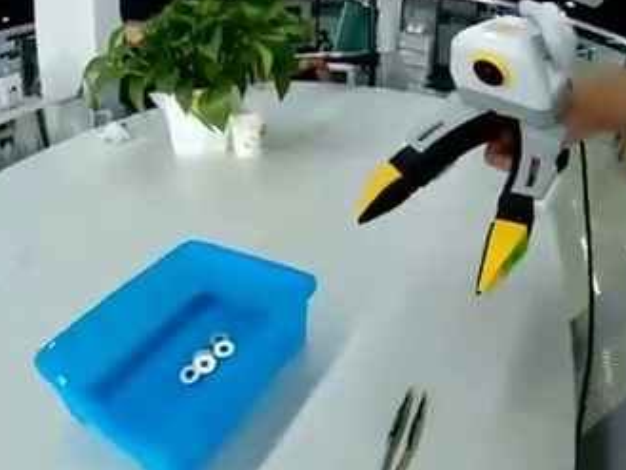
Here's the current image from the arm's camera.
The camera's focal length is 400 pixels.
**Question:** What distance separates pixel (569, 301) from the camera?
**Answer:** 0.355 meters

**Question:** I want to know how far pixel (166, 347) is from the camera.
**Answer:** 0.281 meters

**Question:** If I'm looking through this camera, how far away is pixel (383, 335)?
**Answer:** 0.303 meters

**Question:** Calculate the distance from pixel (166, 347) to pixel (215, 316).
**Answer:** 0.050 meters

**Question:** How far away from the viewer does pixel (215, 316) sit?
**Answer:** 0.315 meters

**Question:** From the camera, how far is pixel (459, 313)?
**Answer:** 0.331 meters

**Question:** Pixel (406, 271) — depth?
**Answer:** 0.388 meters

